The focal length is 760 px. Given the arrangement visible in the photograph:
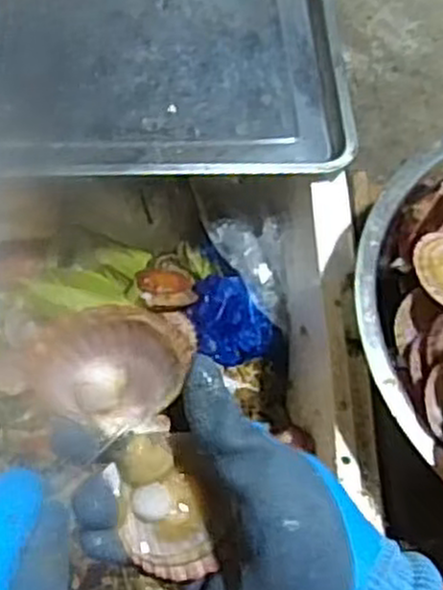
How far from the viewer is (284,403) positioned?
2.624ft

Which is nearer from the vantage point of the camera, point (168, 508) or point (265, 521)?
point (265, 521)

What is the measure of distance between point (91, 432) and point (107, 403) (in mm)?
17

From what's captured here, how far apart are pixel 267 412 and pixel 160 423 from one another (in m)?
0.441

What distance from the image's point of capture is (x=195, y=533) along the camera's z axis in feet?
1.212

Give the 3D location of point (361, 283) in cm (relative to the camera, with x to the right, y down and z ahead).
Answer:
(10.3, -0.9, 61.0)

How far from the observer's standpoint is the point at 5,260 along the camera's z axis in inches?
34.15

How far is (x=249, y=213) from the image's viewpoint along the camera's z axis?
0.832 metres

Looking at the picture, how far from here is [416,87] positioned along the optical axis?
46.18 inches

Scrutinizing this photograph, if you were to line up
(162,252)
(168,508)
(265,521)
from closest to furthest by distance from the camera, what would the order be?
(265,521)
(168,508)
(162,252)

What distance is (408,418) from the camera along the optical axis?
567mm

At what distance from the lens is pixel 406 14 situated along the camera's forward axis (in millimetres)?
1226

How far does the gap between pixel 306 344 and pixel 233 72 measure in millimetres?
287

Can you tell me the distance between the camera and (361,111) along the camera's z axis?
1.135 m

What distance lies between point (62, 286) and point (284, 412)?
26.6 cm

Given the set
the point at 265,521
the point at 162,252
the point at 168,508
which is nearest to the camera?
the point at 265,521

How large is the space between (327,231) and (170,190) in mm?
203

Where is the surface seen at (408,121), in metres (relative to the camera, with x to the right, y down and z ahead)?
(0.258, -0.247, 1.134)

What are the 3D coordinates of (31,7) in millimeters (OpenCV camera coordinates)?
(-203, -307, 786)

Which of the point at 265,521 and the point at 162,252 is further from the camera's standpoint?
the point at 162,252

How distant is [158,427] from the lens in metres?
0.360

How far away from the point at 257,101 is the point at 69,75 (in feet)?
0.628
